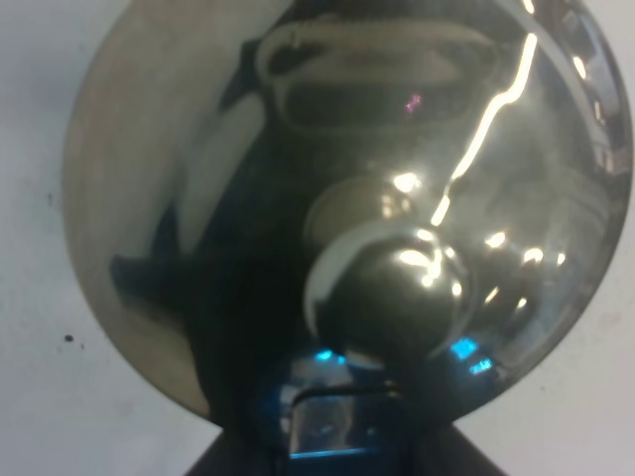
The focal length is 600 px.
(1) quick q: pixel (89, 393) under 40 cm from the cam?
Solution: yes
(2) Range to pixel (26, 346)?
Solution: Its depth is about 21.7 cm.
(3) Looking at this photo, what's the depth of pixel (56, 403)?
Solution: Roughly 22.6 cm.
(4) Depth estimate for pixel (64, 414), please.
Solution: Estimated at 22.8 cm.
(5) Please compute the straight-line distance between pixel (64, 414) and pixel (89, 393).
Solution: Somewhere around 1.4 cm.
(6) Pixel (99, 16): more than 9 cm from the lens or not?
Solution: yes
